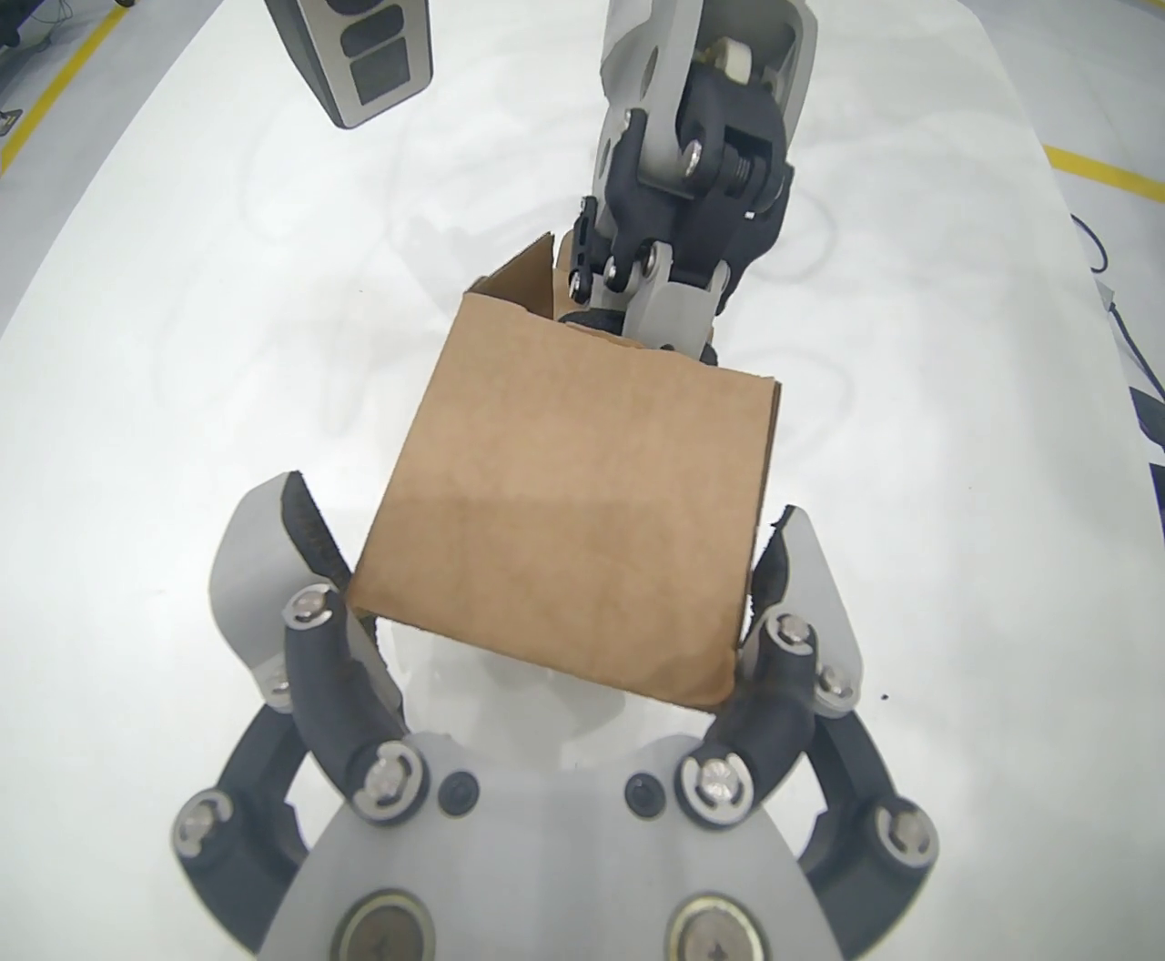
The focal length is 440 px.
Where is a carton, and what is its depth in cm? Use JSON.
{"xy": [584, 510], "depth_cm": 10.2}
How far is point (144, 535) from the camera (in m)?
0.168
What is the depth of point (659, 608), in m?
0.096
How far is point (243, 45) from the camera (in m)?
0.255
